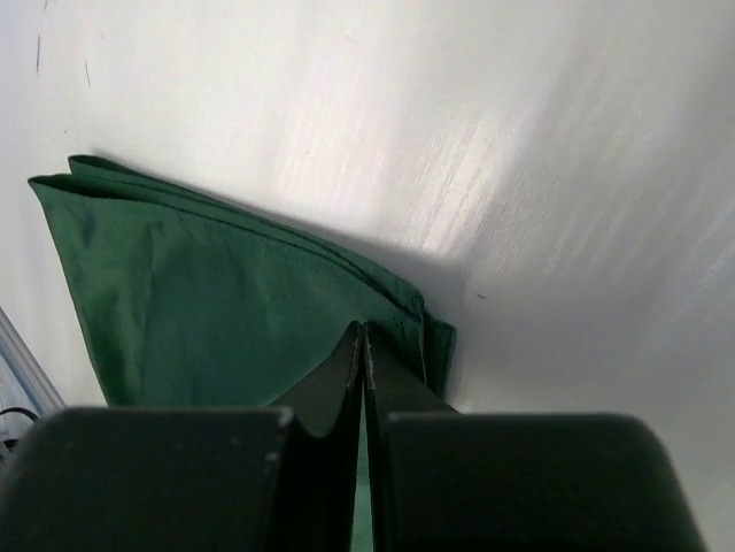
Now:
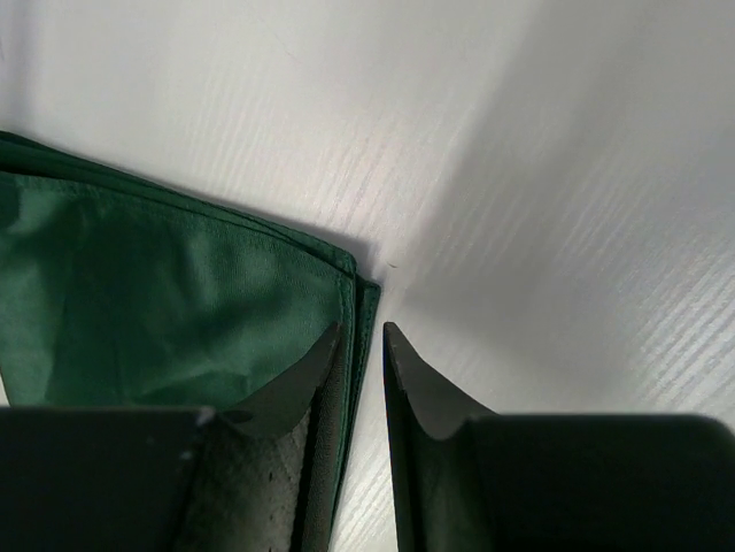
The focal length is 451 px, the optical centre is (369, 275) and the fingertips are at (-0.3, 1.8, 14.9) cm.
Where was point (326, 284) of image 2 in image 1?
[389, 320]
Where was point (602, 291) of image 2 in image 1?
out of view
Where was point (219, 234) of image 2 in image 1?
[279, 255]
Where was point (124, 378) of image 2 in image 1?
[203, 401]
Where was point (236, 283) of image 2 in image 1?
[297, 311]
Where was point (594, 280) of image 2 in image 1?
out of view
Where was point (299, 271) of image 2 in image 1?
[360, 303]
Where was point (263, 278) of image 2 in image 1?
[324, 308]
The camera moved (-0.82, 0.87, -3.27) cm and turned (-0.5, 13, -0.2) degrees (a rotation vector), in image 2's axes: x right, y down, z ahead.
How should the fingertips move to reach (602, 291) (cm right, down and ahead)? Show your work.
In image 1: out of view, so can't triangulate
Depth by eye ≈ 13.5 cm
Right of the camera = (x − centre x) × depth / focal length = (602 − 369) × 13.5 / 451 = 7.0 cm
Down from the camera = (y − centre y) × depth / focal length = (291 − 275) × 13.5 / 451 = 0.5 cm
From the fingertips = (right, down, depth) − fingertips = (7.0, 0.5, 13.5) − (-0.3, 1.8, 14.9) = (7.3, -1.3, -1.4) cm
Between the fingers? no
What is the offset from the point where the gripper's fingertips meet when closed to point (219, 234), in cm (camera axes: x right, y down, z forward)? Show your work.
In image 1: (279, 255)
Lens distortion: small
Without the rotation = (279, 255) rotated by (0.5, -13, 0.2) degrees = (166, 249)
Disparity in x = 166 − 219 = -53 px
Pixels from centre = 166 − 369 = -203 px
Depth = (focal length × move right − pixels from centre × move ahead) / disparity = (451 × (-0.82) − (-203) × (-3.27)) / (-53) = (-369.82 − 663.81) / (-53) = -1033.63 / (-53) = 19.5 cm
Right of the camera = (x − centre x) × depth / focal length = (219 − 369) × 19.5 / 451 = -6.5 cm
Down from the camera = (y − centre y) × depth / focal length = (234 − 275) × 19.5 / 451 = -1.8 cm
From the fingertips = (right, down, depth) − fingertips = (-6.5, -1.8, 19.5) − (-0.3, 1.8, 14.9) = (-6.2, -3.6, 4.6) cm
Between the fingers? no
